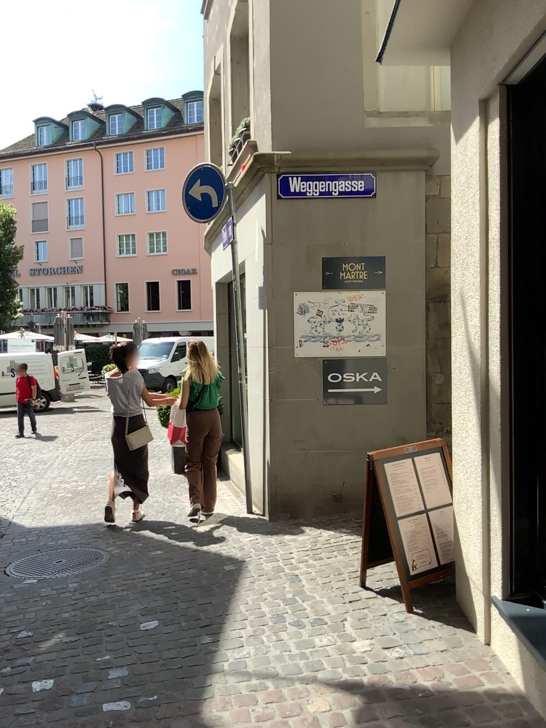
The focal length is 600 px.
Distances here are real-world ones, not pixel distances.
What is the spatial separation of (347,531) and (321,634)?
1.88m

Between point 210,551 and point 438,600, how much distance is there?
5.74 ft

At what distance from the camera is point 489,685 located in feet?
8.15

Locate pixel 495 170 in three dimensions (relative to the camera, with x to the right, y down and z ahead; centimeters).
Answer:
(97, -84, 266)

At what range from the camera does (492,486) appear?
8.90 ft

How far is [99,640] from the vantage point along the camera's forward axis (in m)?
3.08

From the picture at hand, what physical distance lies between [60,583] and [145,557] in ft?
2.04

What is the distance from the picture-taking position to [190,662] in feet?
9.16

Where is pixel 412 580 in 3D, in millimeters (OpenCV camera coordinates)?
(769, 1214, 3359)

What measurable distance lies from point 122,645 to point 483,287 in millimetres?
2468

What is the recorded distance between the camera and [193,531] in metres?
4.92

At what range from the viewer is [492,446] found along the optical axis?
2.70m

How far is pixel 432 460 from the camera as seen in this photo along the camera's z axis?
3.50 meters

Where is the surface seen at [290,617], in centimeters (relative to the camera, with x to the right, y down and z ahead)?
(8, 135, 318)

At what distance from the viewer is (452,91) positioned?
309cm

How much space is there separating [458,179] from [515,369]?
1.06 metres

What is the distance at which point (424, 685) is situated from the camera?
2.51m
